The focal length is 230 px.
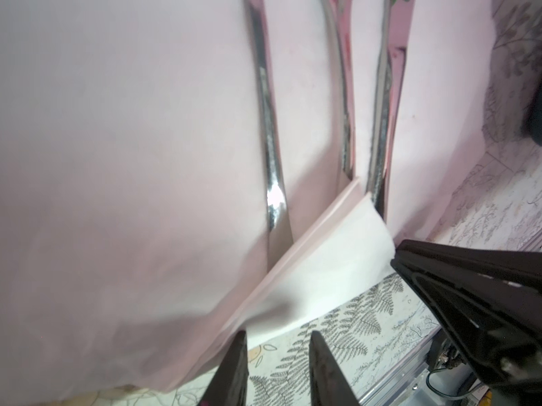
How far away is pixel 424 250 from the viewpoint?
122mm

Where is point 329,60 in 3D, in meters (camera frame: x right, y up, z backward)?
(0.019, 0.043, -0.075)

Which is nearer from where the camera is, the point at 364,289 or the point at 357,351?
the point at 364,289

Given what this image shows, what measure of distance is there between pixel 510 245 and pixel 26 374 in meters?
0.476

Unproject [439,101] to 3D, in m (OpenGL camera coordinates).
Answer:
(0.084, 0.047, -0.111)

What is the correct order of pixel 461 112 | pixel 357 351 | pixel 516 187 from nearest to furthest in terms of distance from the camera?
pixel 461 112, pixel 357 351, pixel 516 187

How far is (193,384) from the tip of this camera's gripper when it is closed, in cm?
3.9

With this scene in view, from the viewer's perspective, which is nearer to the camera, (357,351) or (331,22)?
(331,22)

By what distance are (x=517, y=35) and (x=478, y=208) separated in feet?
0.403

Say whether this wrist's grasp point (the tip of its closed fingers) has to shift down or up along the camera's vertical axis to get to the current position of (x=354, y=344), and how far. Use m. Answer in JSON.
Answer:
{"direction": "down", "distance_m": 0.043}

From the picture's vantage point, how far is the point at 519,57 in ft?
0.455

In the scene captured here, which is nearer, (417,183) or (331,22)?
(331,22)

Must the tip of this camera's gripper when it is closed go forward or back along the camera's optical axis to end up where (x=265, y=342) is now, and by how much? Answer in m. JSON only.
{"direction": "forward", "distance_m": 0.018}

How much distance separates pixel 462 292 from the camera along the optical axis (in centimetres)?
10.7

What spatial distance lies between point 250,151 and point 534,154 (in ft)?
1.009

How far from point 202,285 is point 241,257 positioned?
0.016 meters

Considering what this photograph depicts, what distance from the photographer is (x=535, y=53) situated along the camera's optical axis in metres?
0.148

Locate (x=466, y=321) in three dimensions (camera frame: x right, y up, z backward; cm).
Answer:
(11.2, -6.3, -12.2)

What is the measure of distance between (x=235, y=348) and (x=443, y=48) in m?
0.145

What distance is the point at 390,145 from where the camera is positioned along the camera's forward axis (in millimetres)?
103

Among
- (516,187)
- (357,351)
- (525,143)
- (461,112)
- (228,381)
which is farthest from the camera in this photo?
(516,187)

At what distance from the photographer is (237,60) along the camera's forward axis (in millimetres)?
62

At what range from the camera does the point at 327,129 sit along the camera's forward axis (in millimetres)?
83

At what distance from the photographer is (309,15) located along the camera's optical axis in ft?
0.221

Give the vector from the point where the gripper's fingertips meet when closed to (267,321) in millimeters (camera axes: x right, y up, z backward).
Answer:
(-4, 6, -7)

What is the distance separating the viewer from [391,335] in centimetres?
19.2

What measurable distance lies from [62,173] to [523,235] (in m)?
0.509
